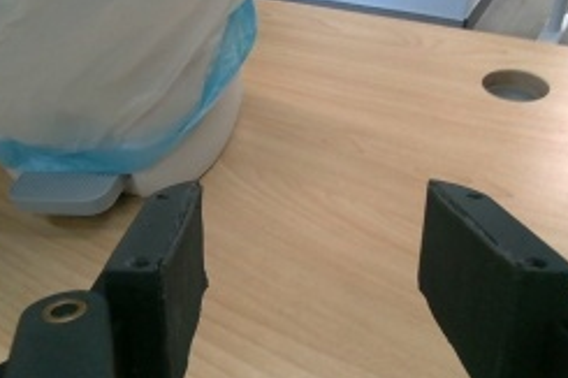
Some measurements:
Q1. how long is the thing, the grey foot pedal at <45, 193>
Report lengths in centimeters.
A1. about 6.7 centimetres

Q2. How far into the scene is the grey foot pedal at <45, 193>, counting from the camera in centimeters?
A2. about 29.6 centimetres

